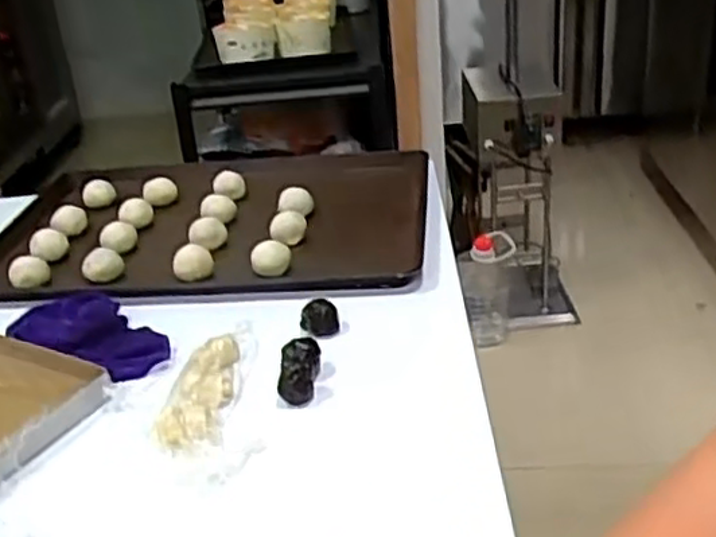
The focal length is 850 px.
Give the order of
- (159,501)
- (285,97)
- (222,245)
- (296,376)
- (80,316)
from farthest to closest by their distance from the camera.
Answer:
(285,97) → (222,245) → (80,316) → (296,376) → (159,501)

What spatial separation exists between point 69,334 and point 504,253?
1545 millimetres

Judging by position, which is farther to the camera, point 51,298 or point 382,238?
point 382,238

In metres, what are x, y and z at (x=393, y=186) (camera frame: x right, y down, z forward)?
(0.051, -0.117, 1.217)

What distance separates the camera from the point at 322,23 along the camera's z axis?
7.849 ft

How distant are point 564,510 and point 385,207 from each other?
1.07 m

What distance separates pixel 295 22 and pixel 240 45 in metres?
0.20

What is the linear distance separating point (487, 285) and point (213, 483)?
5.545 feet

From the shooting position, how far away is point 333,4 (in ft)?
8.06

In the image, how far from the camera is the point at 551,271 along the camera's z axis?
2.54 metres

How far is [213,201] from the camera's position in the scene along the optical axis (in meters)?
1.24

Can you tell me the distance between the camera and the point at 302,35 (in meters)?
2.31

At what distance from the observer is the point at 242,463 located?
0.76 m

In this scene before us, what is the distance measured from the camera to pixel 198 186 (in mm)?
1367

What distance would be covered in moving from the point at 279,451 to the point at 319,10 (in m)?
1.87

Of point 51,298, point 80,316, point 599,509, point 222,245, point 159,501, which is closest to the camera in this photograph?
point 159,501

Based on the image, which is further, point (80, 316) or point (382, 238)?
point (382, 238)

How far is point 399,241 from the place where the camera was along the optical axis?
3.928 ft

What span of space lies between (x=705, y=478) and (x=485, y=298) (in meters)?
2.11

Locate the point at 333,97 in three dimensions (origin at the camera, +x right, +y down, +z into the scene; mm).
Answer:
(-62, -428, 2128)

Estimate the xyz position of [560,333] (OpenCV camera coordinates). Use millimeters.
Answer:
(579, 185, 2458)

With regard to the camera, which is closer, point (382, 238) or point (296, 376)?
point (296, 376)

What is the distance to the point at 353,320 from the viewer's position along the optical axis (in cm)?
95.6
